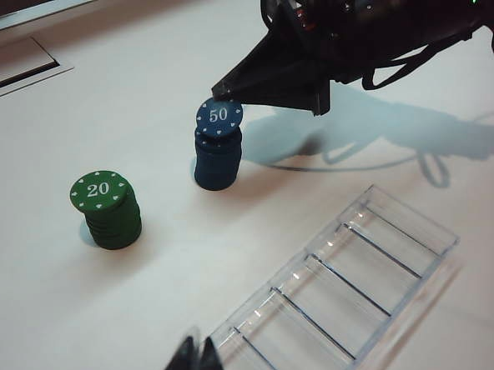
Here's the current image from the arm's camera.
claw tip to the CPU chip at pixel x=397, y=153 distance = CPU chip not found
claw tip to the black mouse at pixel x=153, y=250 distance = black mouse not found
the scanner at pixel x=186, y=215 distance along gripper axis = not in the image
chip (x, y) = x=219, y=116
